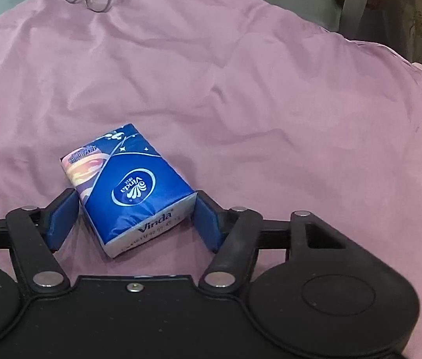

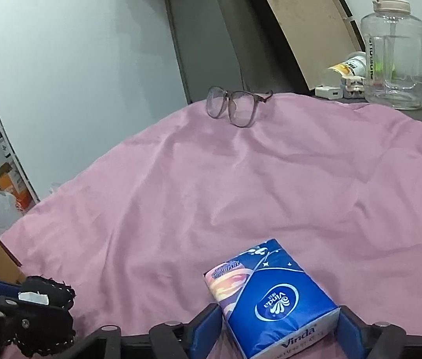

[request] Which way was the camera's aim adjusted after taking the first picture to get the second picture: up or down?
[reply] up
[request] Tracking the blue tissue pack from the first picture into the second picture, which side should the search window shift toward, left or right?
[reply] right
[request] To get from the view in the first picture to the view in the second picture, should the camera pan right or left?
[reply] left
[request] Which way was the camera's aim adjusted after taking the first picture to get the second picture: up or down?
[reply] up
